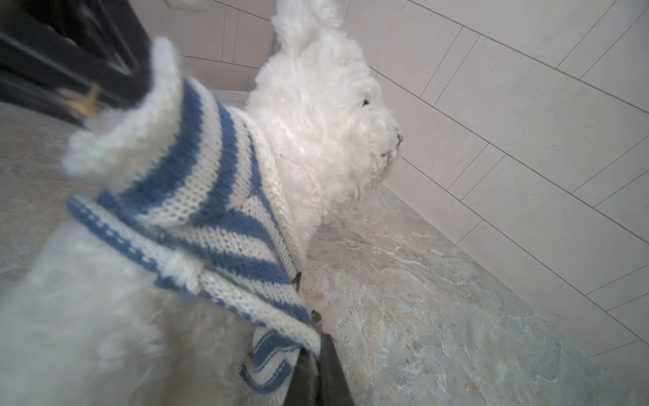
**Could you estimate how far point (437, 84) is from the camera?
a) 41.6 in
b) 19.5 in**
b

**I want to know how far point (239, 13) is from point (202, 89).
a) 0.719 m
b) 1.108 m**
a

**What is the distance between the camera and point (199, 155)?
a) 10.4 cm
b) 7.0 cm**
b

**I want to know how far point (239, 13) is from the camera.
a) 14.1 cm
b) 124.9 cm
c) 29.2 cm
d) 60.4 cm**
d

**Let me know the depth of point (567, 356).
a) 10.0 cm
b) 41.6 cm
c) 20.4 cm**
b

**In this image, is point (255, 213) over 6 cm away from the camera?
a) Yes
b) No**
a

